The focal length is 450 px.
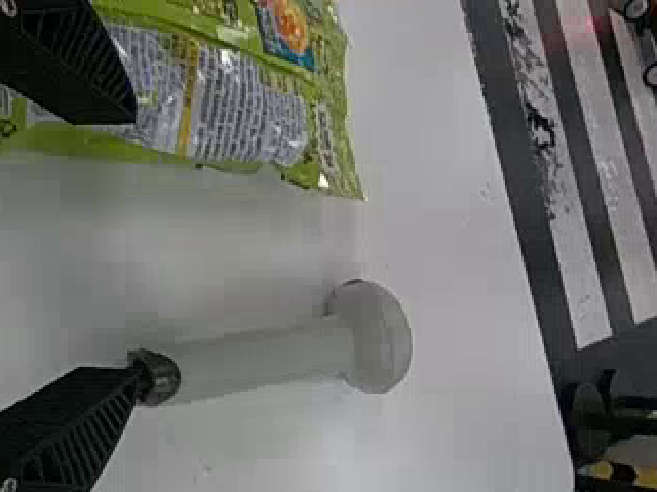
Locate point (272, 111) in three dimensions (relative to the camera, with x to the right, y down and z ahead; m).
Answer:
(-0.032, -0.076, 0.251)

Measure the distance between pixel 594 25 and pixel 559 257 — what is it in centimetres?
201.2

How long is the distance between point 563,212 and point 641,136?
5.243ft

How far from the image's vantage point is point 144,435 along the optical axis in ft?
0.74

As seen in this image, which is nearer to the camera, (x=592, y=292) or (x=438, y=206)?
(x=438, y=206)

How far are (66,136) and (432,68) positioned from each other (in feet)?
1.19

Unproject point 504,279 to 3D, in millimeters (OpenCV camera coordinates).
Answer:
(176, 34, 459)

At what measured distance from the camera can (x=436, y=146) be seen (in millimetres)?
433

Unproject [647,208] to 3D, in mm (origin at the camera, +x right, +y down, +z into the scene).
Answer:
(2139, -256, 3093)

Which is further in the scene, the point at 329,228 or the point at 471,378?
the point at 471,378

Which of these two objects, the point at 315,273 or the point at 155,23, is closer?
the point at 155,23

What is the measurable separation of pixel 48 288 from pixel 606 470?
233.6 cm

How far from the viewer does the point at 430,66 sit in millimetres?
454

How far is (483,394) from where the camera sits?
403mm

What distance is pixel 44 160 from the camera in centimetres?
21.8

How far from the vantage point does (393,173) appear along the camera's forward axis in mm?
386

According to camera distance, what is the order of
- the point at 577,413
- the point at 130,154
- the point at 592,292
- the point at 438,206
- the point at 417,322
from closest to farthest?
the point at 130,154 < the point at 417,322 < the point at 438,206 < the point at 577,413 < the point at 592,292

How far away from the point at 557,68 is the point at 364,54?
2698 mm

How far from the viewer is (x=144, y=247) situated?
9.56 inches

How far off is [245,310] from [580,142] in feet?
9.27

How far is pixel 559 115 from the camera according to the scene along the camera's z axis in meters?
2.50

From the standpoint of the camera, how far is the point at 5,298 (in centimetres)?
19.8

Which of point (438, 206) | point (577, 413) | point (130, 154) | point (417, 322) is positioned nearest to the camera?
point (130, 154)
